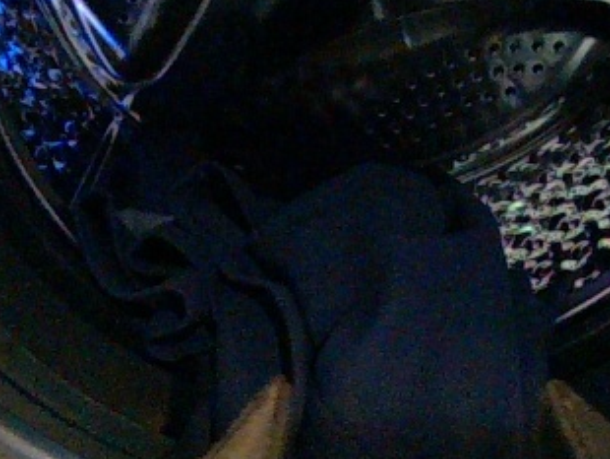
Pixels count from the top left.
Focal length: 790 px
> is pixel column 553, row 160 more distant from the lens than the clothes at column 396, row 365
yes
> Depth estimate for pixel column 18, row 440, please. Measure in cm. Just the number.
31.1
> If I drew a straight line from pixel column 392, row 237 to the clothes at column 396, row 365, how long would it be (cm)? Just the number.
6.2
> pixel column 380, row 314 further than 20 centimeters from cam
yes
> Is the separation between pixel column 158, row 83 and the camera under 50 centimeters?
no
> Estimate depth: pixel column 392, row 237. Measure in cm. Just the number.
34.0
> For the log: distance between pixel column 158, row 83 and pixel column 239, row 83 (cm)? Just the number.
6.9
